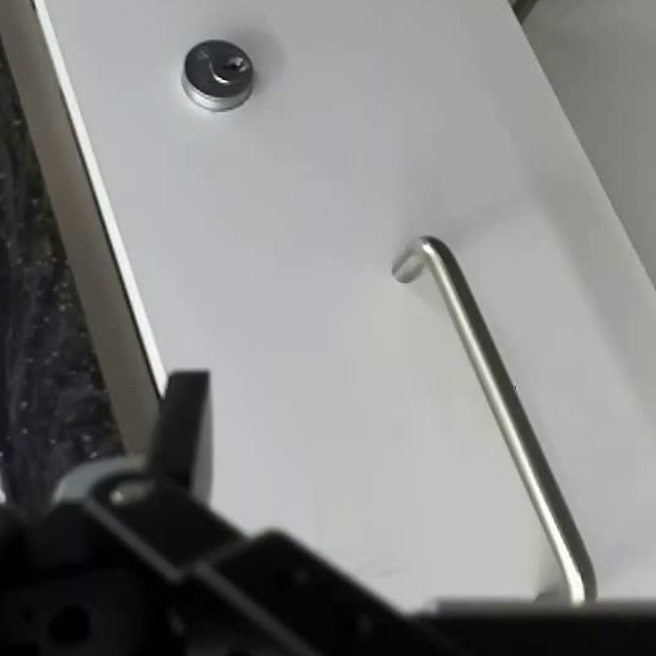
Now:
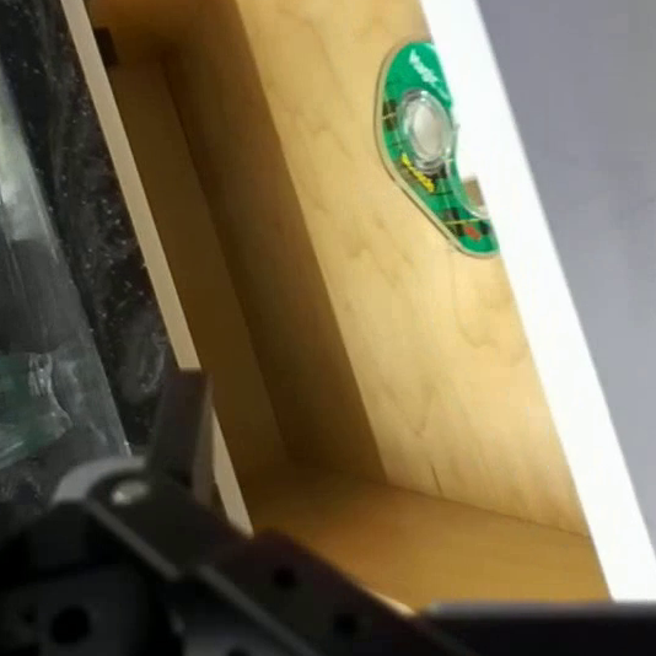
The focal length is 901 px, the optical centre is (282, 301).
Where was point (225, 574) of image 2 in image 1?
on the gripper
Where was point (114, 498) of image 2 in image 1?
on the gripper
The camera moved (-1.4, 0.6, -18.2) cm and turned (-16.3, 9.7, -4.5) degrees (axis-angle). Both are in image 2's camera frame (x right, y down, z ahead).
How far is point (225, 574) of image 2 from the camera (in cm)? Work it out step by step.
Same point in image 1: it moves with the camera, so can't triangulate
Depth ≈ 9.2 cm
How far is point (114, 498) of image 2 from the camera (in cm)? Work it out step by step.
Same point in image 1: it moves with the camera, so can't triangulate
Depth ≈ 11.3 cm
